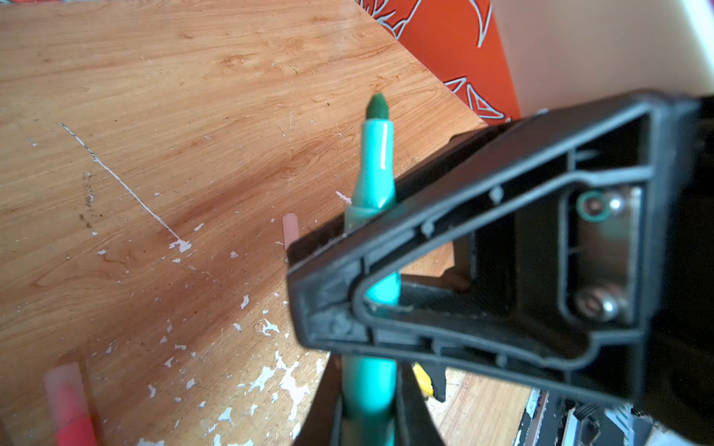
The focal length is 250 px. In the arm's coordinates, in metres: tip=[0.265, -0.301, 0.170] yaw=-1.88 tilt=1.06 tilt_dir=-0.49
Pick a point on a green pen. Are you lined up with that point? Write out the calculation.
Green pen: at (368, 374)
Where the gripper would land if lowered straight down: (307, 375)
Error right in the image: about -0.007 m, ignoring height (the point only appears right of the landing spot because of the viewpoint)
Error up in the image: about -0.005 m
Image right, in the arm's axes = (cos(yaw), sin(yaw)) = (cos(-1.88), sin(-1.88)) = (-0.304, -0.953)
Image up, in the arm's axes = (-sin(yaw), cos(yaw)) = (0.953, -0.304)
Move = error right * image right + error up * image up = -0.007 * (-0.304, -0.953) + (-0.005) * (0.953, -0.304) = (-0.003, 0.008) m
Goal = tip + move = (0.265, -0.301) + (-0.003, 0.008) = (0.262, -0.293) m
Length of the move = sqrt((-0.003)^2 + 0.008^2) = 0.009 m
Lined up (within 0.02 m)? 0.009 < 0.02, so yes
